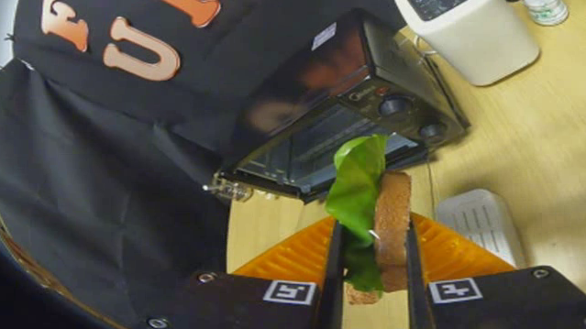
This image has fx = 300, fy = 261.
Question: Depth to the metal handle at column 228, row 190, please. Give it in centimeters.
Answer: 88.5 centimeters

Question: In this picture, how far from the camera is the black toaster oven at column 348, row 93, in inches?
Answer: 11.3 inches

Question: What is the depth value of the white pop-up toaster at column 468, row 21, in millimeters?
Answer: 252 millimeters

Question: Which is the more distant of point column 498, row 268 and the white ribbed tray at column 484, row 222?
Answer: the white ribbed tray at column 484, row 222

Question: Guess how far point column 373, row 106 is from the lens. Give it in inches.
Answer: 11.7 inches

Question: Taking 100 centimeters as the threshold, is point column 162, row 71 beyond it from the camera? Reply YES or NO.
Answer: NO

